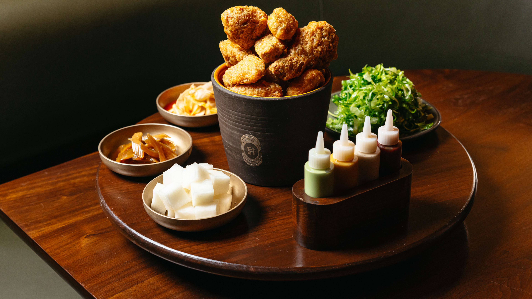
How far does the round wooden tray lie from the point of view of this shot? In this image, the depth of the round wooden tray is roughly 70.4 cm.
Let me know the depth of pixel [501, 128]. The camera depth at pixel [501, 128] is 97.1 cm.
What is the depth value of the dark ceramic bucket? Looking through the camera, the dark ceramic bucket is about 71.5 cm away.
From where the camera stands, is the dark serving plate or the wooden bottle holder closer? In the comparison between the dark serving plate and the wooden bottle holder, the closer to the camera is the wooden bottle holder.
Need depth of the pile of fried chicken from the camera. Looking through the camera, the pile of fried chicken is about 71.1 cm away.
